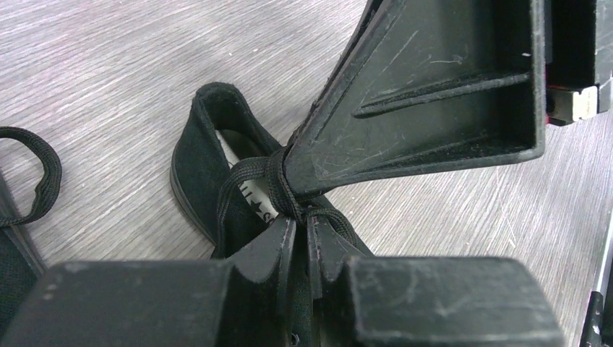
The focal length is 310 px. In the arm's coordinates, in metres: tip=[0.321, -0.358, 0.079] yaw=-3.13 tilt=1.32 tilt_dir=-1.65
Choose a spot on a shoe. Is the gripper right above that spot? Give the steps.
Shoe: at (22, 267)
Spot straight below the gripper: (299, 212)
Offset right in the picture ≈ -0.112 m
Offset up in the picture ≈ -0.027 m
Picture right, in the arm's axes = (cos(yaw), sin(yaw)) = (cos(-3.13), sin(-3.13)) = (-1.000, -0.012)
Picture up, in the arm's axes = (-sin(yaw), cos(yaw)) = (0.012, -1.000)
Move = offset right × picture right + offset up × picture up = -0.112 × (-1.000, -0.012) + (-0.027) × (0.012, -1.000) = (0.112, 0.028) m
Goal = tip + move = (0.321, -0.358) + (0.112, 0.028) = (0.433, -0.330) m
Distance to move = √(0.112² + 0.028²) = 0.115 m
Lined up (within 0.02 m)? 0.115 ≥ 0.02, so no
